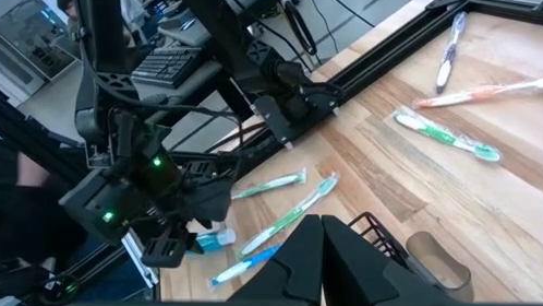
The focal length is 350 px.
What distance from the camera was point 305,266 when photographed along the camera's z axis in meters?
0.07

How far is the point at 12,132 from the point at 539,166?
682 mm

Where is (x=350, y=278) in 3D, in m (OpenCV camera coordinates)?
(0.016, 0.025, 0.069)

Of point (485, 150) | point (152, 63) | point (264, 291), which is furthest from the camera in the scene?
point (152, 63)

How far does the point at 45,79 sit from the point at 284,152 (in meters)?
5.47

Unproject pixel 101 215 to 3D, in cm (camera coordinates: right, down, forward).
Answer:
(-18.4, 6.9, 39.1)

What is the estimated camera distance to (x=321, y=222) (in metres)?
0.10

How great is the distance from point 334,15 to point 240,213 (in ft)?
9.72

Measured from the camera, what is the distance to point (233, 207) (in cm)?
62.2

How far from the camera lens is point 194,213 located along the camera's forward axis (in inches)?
19.08

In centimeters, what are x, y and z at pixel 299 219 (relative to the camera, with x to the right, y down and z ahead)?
(4.1, 9.7, 51.7)

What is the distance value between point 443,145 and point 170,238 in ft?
1.27

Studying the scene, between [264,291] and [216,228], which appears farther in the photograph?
[216,228]

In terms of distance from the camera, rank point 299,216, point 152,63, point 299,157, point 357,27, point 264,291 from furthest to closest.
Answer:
point 357,27 > point 152,63 > point 299,157 > point 299,216 > point 264,291

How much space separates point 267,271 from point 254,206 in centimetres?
52.9

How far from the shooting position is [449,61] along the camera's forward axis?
567mm

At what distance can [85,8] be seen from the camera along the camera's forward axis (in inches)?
15.83

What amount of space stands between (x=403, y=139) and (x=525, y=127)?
15.0cm

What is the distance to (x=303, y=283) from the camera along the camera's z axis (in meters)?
0.06

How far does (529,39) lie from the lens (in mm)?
512

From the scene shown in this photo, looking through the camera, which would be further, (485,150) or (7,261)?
(7,261)

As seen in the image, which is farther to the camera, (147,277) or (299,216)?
(147,277)

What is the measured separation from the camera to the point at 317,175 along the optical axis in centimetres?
56.0
